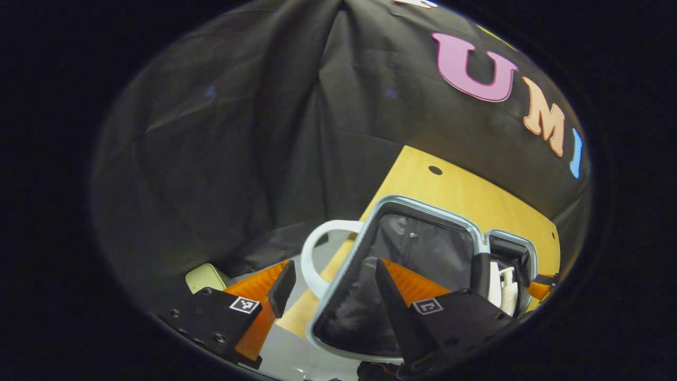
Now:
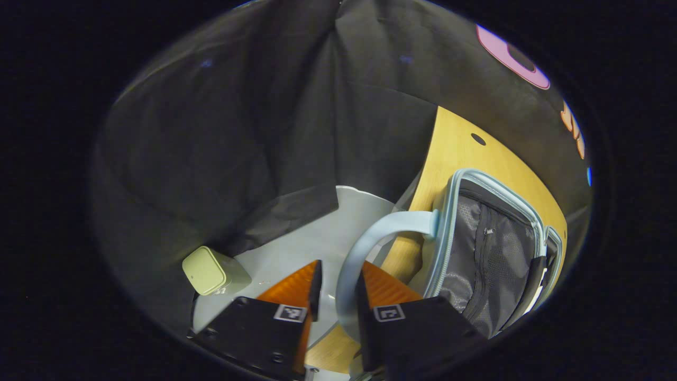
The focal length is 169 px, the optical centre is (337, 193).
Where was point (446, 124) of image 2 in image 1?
[405, 161]
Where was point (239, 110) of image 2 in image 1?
[247, 156]
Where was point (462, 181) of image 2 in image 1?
[388, 203]
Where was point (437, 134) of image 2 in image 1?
[394, 171]
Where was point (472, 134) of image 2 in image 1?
[429, 167]
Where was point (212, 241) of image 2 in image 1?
[216, 260]
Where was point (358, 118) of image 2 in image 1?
[340, 162]
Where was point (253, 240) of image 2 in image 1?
[251, 265]
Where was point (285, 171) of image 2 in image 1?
[281, 206]
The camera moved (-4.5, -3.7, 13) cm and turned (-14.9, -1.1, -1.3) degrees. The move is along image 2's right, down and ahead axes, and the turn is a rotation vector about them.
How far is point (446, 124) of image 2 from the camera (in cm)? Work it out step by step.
In image 1: (405, 161)
Lens distortion: too large to triangulate
Depth ≈ 34.5 cm
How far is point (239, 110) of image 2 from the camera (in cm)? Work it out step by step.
In image 1: (247, 156)
Lens distortion: too large to triangulate
Depth ≈ 30.3 cm
